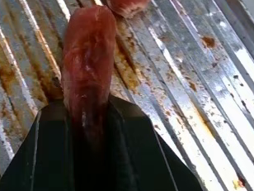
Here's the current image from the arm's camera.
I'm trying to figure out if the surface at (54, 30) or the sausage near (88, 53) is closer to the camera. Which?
the sausage near (88, 53)
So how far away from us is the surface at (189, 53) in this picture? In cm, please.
13.1 centimetres
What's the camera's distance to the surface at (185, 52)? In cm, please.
13.1 centimetres
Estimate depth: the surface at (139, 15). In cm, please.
13.0 centimetres
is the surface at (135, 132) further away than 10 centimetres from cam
no
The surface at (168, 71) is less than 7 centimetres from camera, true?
no
